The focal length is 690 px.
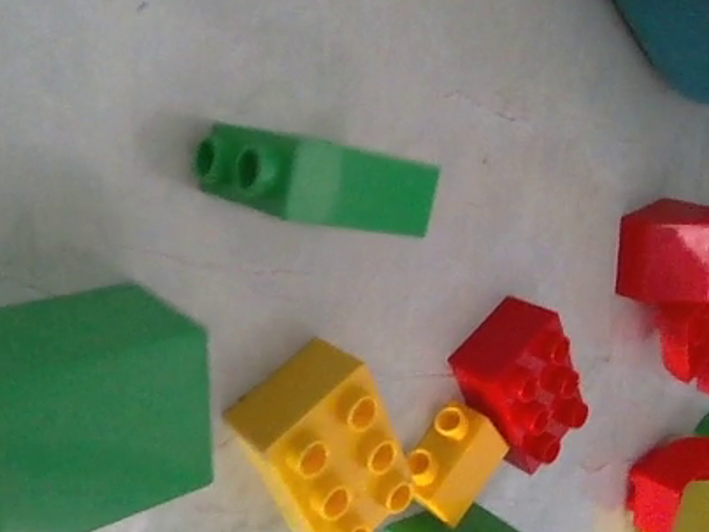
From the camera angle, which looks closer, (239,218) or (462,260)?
(239,218)

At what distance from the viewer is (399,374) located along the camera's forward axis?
20.2 cm

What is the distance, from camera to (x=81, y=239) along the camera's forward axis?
0.431 ft

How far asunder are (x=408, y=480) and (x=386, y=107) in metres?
0.097

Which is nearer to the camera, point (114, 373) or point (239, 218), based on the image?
point (114, 373)

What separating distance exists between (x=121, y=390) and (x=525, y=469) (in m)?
0.154

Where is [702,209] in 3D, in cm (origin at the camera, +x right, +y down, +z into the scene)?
(13.0, -2.1, 26.1)

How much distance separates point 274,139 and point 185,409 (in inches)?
1.99

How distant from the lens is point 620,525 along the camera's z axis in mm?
333

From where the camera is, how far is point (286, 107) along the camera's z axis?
154 millimetres

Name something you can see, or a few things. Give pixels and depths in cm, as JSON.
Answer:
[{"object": "big green brick", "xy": [78, 406], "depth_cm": 10.6}, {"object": "yellow brick", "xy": [323, 452], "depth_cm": 15.7}]

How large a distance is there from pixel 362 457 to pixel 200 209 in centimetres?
7.2

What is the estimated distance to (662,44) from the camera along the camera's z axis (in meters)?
0.219

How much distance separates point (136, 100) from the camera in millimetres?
132

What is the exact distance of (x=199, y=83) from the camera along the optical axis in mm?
139

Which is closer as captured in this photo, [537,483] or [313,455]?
[313,455]

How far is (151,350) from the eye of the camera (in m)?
0.112

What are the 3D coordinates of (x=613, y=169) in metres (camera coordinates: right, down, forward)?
(0.092, -0.034, 0.249)
